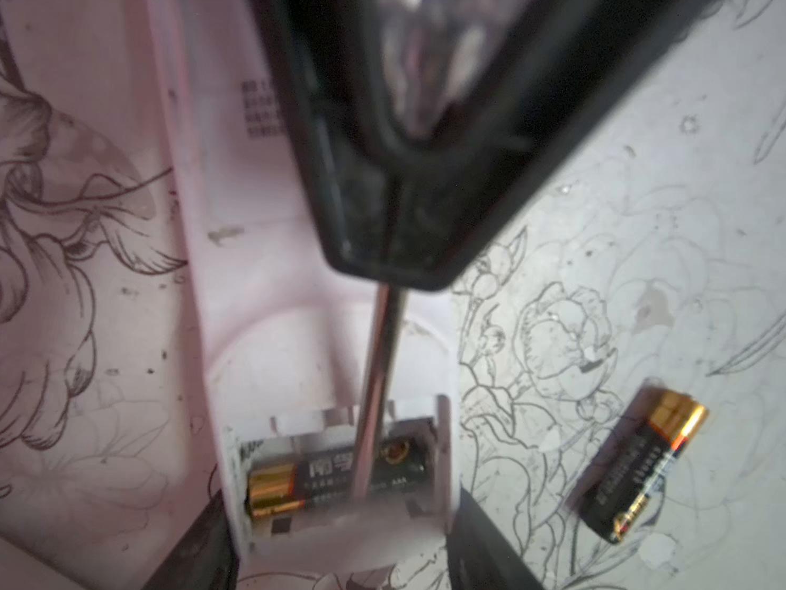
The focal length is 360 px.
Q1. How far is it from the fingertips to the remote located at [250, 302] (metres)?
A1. 0.059 metres, roughly.

